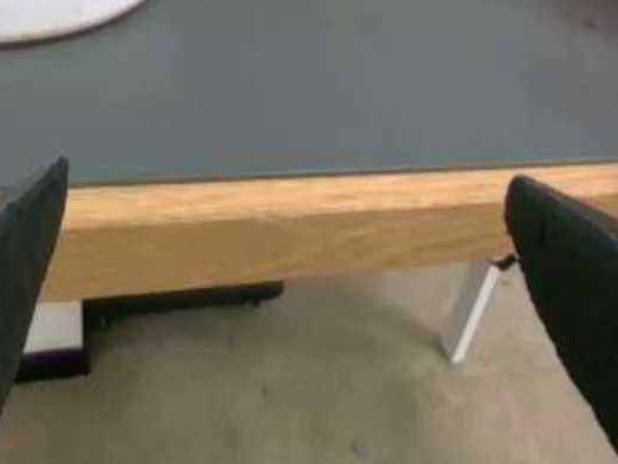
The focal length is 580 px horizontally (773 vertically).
The surface at (125, 324) sits 1229 mm from the camera.
The camera sees the surface at (139, 348) at a depth of 1196 mm.
Between the surface at (86, 326) and the surface at (477, 118), the nearer to the camera turns out to be the surface at (477, 118).
The depth of the surface at (71, 427) is 1041 mm.
The vector from the surface at (25, 39) to the surface at (139, 348) has a length of 1017 mm.
The distance from the surface at (86, 326) to the surface at (355, 56) is 1017 mm.
The camera's distance to the surface at (355, 56) comes out to 310 mm.
